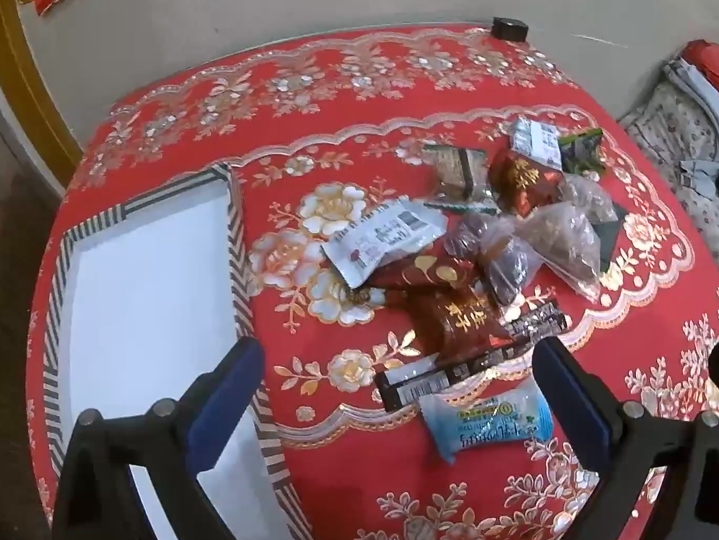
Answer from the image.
At full length, the white packet at pixel <398, 229> measures close to 8.2 centimetres.
The Euclidean distance from the white packet at pixel <398, 229> to the light blue packet at pixel <517, 413> measures 14.5 centimetres.
